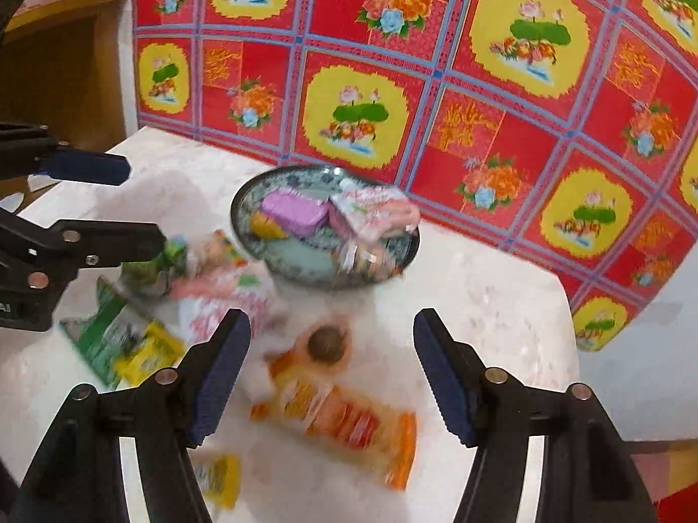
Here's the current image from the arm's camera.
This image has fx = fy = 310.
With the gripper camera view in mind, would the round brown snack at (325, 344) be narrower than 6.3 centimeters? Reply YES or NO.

YES

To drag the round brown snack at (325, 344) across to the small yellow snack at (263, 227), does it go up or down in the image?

up

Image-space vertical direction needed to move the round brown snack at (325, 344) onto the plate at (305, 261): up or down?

up

